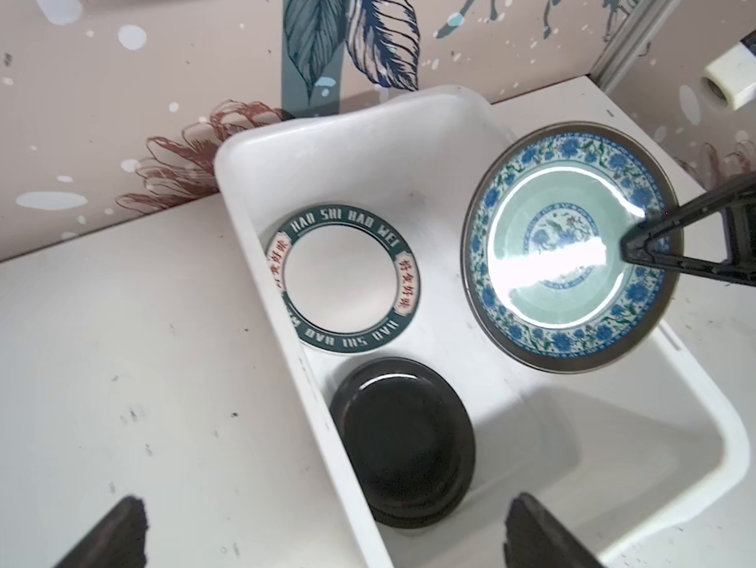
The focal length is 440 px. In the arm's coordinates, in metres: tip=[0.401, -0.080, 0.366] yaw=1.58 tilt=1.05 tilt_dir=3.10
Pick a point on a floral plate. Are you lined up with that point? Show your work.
Floral plate: at (566, 305)
Spot straight below the gripper: (279, 559)
Offset right in the image ~ 0.180 m
Offset up in the image ~ 0.129 m
Image right, in the arm's axes = (cos(yaw), sin(yaw)) = (cos(1.58), sin(1.58)) = (-0.009, 1.000)
Image up, in the arm's axes = (-sin(yaw), cos(yaw)) = (-1.000, -0.009)
Move = offset right * image right + offset up * image up = 0.180 * (-0.009, 1.000) + 0.129 * (-1.000, -0.009) = (-0.131, 0.179) m
Target = tip + move = (0.401, -0.080) + (-0.131, 0.179) = (0.270, 0.099) m
Distance to move = sqrt((-0.131)**2 + 0.179**2) = 0.222 m
Lined up (within 0.02 m)? 0.222 >= 0.02, so no
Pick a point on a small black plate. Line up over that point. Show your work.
Small black plate: at (398, 410)
Spot straight below the gripper: (279, 559)
Offset right in the image ~ 0.116 m
Offset up in the image ~ 0.121 m
Image right, in the arm's axes = (cos(yaw), sin(yaw)) = (cos(1.58), sin(1.58)) = (-0.009, 1.000)
Image up, in the arm's axes = (-sin(yaw), cos(yaw)) = (-1.000, -0.009)
Move = offset right * image right + offset up * image up = 0.116 * (-0.009, 1.000) + 0.121 * (-1.000, -0.009) = (-0.122, 0.115) m
Target = tip + move = (0.401, -0.080) + (-0.122, 0.115) = (0.279, 0.035) m
Distance to move = sqrt((-0.122)**2 + 0.115**2) = 0.168 m
Lined up to begin with (within 0.02 m)? 0.168 >= 0.02, so no
